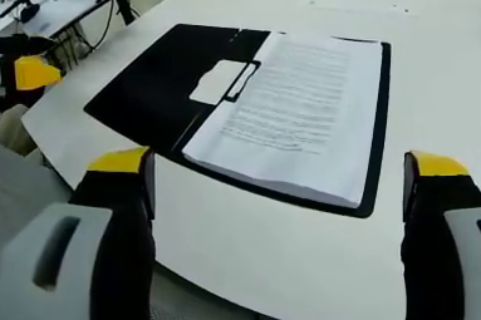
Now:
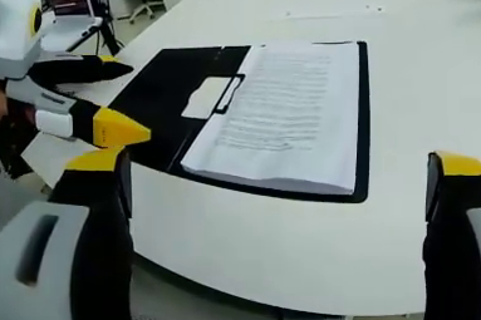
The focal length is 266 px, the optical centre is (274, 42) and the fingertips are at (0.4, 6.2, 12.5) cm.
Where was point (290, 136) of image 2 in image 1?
[300, 136]
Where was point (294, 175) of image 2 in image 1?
[299, 179]
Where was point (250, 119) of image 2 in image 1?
[260, 112]
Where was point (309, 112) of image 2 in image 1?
[323, 112]
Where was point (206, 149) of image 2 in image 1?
[210, 139]
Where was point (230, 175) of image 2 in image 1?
[232, 170]
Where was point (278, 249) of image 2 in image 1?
[273, 255]
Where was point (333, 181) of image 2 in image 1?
[338, 191]
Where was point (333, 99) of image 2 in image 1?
[349, 102]
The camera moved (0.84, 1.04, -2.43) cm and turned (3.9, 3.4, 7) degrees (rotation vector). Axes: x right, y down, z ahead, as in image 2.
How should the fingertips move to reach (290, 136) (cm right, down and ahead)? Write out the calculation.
In image 1: (300, 136)
Lens distortion: small
Corrected for the turn = (300, 136) rotated by (-3.9, -3.4, -7) degrees = (297, 153)
Parallax in y = 153 − 136 = 17 px
Pixels from centre = 153 − 42 = 111 px
Depth = (focal length × move down − pixels from centre × move ahead) ÷ parallax = (266 × 1.04 − 111 × (-2.43)) ÷ 17 = (276.64 − (-269.73)) ÷ 17 = 546.37 ÷ 17 = 32.1 cm
Right of the camera ≈ 2.1 cm
Down from the camera ≈ 11.9 cm
Offset = (right, down, depth) − fingertips = (2.1, 11.9, 32.1) − (0.4, 6.2, 12.5) = (1.7, 5.7, 19.6) cm
Between the fingers? no
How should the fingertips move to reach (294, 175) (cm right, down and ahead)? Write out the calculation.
In image 1: (299, 179)
Lens distortion: too large to triangulate
Estimated depth ≈ 26.3 cm
Right of the camera ≈ 2.2 cm
Down from the camera ≈ 14.5 cm
Offset = (right, down, depth) − fingertips = (2.2, 14.5, 26.3) − (0.4, 6.2, 12.5) = (1.8, 8.3, 13.8) cm
Between the fingers? no
